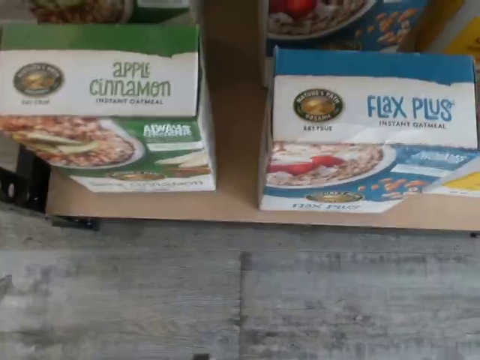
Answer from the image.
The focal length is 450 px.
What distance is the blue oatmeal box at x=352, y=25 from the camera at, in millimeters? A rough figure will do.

373 mm.

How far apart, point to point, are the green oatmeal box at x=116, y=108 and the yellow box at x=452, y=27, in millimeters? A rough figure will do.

328 mm.

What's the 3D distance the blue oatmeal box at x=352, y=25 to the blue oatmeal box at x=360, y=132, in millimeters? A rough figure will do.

147 mm.

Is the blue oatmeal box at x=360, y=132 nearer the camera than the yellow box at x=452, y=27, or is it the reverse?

The blue oatmeal box.

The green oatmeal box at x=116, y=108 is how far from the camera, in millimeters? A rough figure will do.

272 mm.

